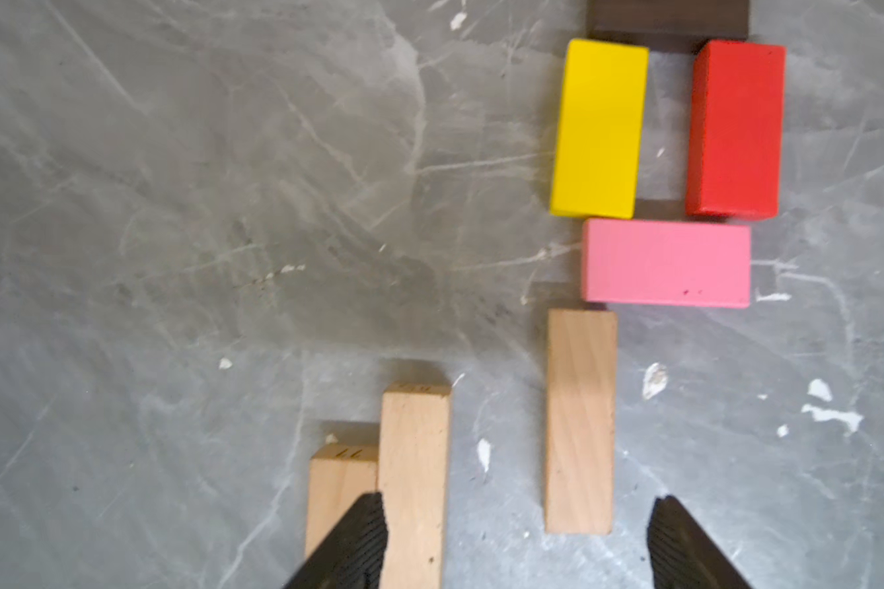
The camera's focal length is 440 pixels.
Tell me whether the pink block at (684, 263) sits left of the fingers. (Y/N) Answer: N
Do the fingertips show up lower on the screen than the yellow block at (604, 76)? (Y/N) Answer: Y.
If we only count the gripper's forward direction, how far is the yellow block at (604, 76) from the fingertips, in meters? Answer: About 0.115 m.
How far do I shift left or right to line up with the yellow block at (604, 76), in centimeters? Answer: My estimate is 3.6 cm right.
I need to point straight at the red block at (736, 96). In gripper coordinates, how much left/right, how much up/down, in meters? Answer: Move the gripper 0.085 m right and 0.067 m up.
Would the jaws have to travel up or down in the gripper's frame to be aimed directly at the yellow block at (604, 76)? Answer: The gripper should go up.
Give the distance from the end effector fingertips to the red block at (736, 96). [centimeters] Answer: Estimated at 15.7 cm.
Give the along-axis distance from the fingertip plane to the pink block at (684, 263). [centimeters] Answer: Roughly 8.4 cm.
